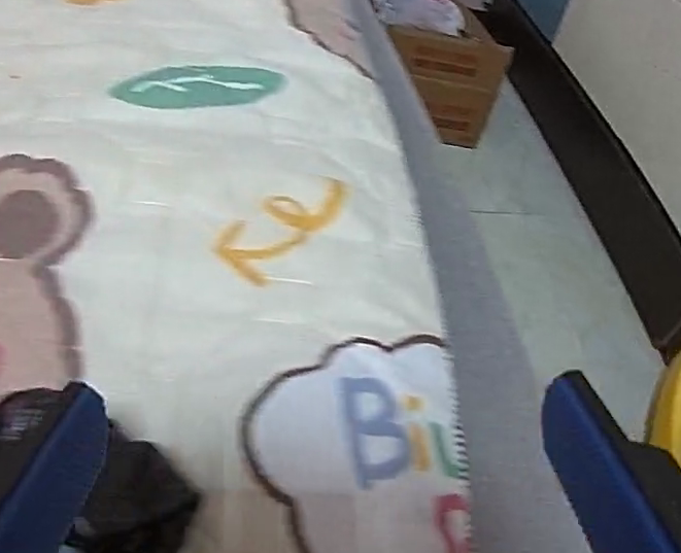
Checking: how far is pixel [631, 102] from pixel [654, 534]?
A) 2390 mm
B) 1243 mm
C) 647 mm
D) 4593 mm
B)
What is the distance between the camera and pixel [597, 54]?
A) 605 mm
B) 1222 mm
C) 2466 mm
B)
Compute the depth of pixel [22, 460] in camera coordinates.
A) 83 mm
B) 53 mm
A)
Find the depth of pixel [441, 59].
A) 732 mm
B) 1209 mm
B)
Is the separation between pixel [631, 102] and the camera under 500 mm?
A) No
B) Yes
A)
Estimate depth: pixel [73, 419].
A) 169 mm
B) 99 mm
B)
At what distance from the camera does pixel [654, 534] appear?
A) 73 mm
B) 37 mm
A)
